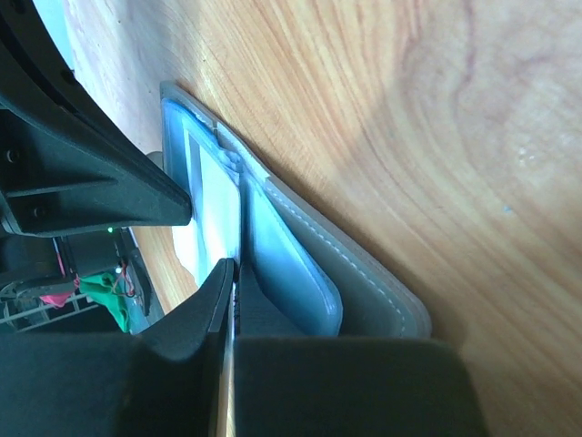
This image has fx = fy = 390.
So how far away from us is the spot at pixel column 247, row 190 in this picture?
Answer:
0.128 m
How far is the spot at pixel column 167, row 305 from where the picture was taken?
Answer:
0.357 m
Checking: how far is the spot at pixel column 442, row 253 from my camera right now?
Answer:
0.076 m
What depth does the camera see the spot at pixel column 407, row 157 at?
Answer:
0.076 m
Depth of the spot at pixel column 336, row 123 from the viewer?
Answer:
0.090 m
